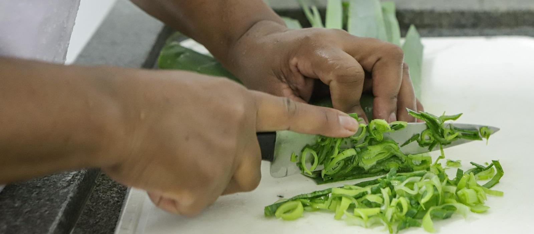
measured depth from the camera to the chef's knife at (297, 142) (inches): 23.1
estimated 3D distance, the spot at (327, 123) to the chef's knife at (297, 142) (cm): 4.8
